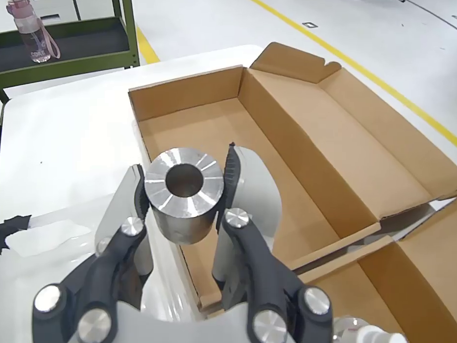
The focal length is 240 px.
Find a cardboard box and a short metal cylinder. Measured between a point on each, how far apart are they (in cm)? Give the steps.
Cardboard box: at (348, 164), depth ≈ 29.8 cm
Short metal cylinder: at (188, 203), depth ≈ 10.7 cm
Offset in the image plane ≈ 20.3 cm
Depth offset = 29.8 - 10.7 = 19.1 cm
Straight-line distance = sqrt(offset in the image plane^2 + depth offset^2) = sqrt(20.3^2 + 19.1^2) = 27.9 cm
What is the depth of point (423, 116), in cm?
129.6
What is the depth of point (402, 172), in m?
0.358
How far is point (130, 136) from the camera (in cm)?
40.7
